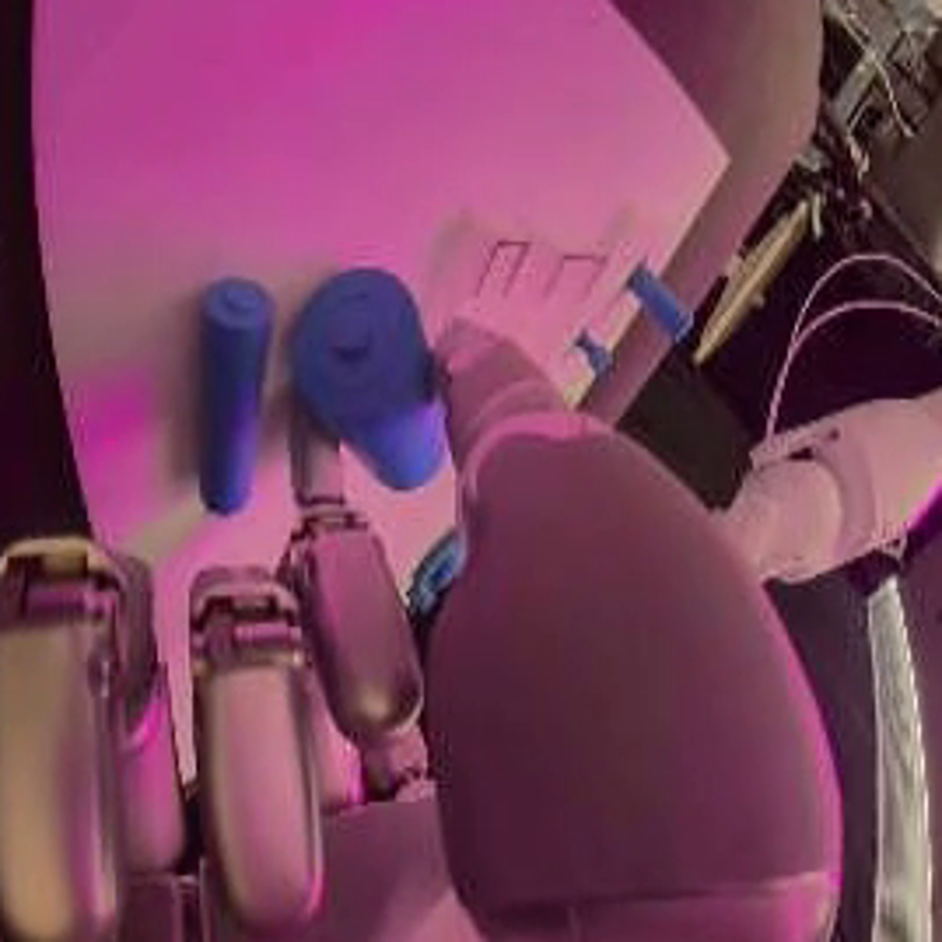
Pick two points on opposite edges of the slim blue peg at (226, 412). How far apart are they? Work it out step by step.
Real size ~ 4.9 cm
Endpoints: (216, 513), (239, 283)
Size in pixels = sqrt((239 - 216)**2 + (513 - 283)**2) = 231 px
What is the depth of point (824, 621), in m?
2.12
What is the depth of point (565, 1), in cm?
9.3
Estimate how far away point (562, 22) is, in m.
0.10
